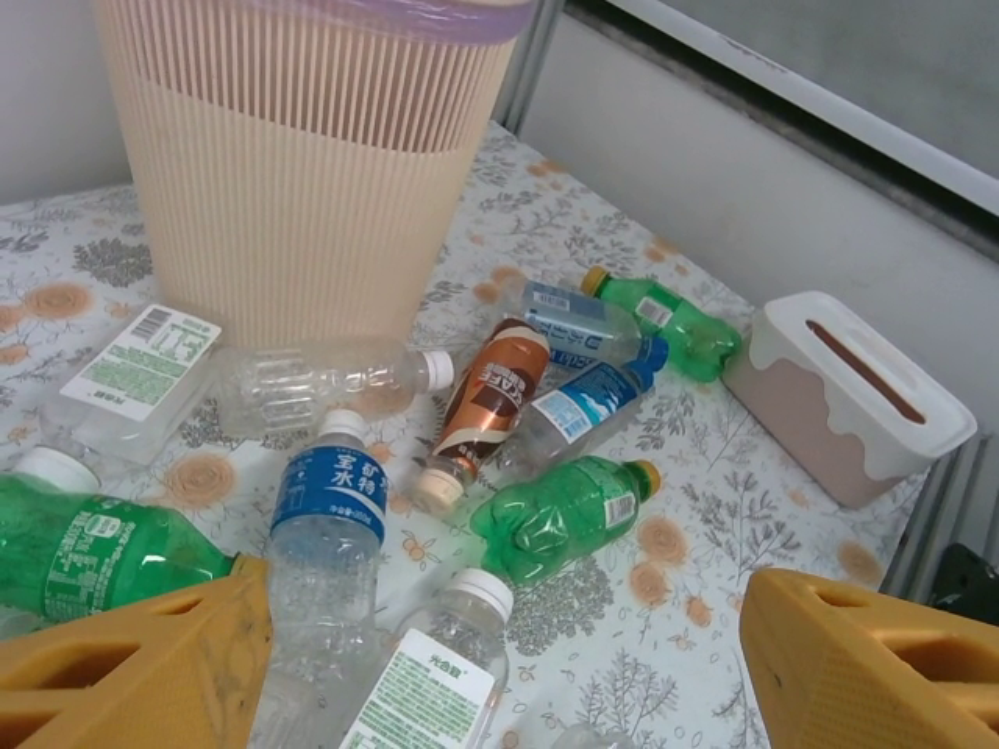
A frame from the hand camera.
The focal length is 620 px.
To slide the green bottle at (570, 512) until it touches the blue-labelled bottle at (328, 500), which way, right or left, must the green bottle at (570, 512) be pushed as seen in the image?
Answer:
left
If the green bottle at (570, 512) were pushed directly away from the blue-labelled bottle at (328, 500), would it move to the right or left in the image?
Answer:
right
